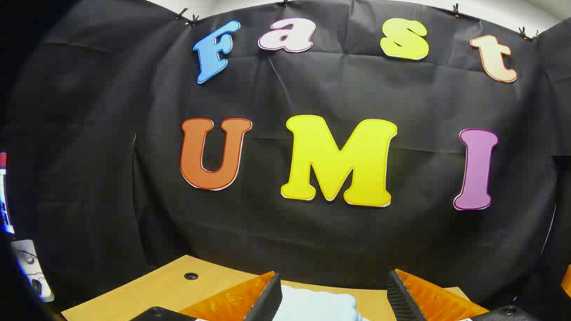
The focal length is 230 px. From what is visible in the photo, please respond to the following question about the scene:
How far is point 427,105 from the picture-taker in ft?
1.869

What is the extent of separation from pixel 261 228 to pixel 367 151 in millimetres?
424

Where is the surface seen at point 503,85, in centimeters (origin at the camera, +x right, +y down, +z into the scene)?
(73.3, -34.4, 46.0)

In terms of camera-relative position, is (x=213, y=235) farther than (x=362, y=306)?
Yes

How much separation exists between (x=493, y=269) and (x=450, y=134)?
0.586 meters

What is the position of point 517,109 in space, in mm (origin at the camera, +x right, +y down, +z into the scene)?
(772, -241, 434)

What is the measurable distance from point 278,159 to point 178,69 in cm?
69.0

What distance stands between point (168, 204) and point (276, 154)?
506mm

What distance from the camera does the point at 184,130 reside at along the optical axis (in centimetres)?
80.9

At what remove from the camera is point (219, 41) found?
2.717 ft

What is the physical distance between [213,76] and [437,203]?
37.23 inches

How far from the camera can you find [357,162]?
610 mm

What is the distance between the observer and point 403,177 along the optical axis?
0.570 m

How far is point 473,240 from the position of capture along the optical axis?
1.575 ft

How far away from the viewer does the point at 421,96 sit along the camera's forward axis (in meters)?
0.577

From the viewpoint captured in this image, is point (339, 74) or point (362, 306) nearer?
point (362, 306)

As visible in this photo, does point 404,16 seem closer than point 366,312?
No

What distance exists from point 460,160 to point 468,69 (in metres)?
0.393

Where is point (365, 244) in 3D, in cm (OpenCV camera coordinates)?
(22.8, 28.3, 58.7)

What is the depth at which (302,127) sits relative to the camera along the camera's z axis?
0.668 m

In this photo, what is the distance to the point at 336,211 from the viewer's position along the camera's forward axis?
24.31 inches
